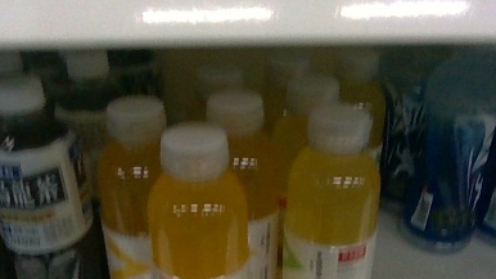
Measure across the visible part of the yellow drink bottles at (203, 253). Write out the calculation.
Real size ≈ 6.0 cm
Opposite edges: (152, 256), (248, 252)
Size in pixels = √((248 − 152)² + (256 − 252)²) = 96 px
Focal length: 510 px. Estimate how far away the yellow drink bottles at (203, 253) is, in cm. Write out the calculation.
Distance = focal length × real size / size in pixels = 510 × 6.0 / 96 = 31.9 cm
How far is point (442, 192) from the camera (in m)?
0.479
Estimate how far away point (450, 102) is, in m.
0.453
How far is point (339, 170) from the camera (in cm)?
32.9
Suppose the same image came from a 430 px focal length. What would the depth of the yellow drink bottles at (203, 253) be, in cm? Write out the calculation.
Distance = focal length × real size / size in pixels = 430 × 6.0 / 96 = 26.9 cm
